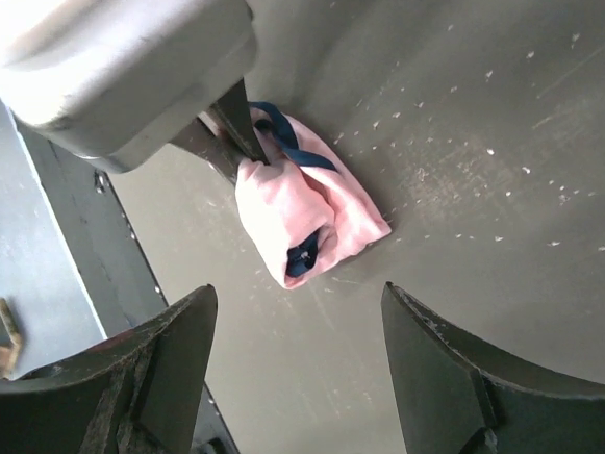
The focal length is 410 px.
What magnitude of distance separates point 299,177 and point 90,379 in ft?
0.480

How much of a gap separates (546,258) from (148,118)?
6.07 inches

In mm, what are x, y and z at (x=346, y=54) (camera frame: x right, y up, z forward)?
(22, 85, 202)

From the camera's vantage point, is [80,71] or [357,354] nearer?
[80,71]

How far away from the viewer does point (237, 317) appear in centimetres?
28.5

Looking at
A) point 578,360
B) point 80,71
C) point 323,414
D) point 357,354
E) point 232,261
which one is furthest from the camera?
point 232,261

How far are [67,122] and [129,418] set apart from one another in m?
0.053

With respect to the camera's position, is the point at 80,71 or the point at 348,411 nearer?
the point at 80,71

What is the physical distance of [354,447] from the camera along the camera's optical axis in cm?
23.6

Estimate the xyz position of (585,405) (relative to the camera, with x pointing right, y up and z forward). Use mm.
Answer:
(31, -19, 43)

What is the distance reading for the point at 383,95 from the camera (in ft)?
0.631

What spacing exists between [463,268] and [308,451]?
166 mm

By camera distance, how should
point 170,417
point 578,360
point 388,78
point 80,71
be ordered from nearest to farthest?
1. point 80,71
2. point 170,417
3. point 578,360
4. point 388,78

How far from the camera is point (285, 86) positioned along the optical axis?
0.750 ft

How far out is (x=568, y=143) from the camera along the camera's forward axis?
5.86 inches

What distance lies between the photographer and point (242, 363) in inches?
11.41

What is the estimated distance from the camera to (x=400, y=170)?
19.3 cm

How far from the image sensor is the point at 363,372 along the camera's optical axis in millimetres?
223

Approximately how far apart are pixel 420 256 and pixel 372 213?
0.030 m

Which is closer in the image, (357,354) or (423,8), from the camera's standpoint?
(423,8)

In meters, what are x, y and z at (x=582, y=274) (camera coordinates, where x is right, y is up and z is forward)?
(0.107, -0.018, 0.151)

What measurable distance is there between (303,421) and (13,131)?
0.480 meters

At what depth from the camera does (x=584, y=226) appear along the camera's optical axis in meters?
0.149
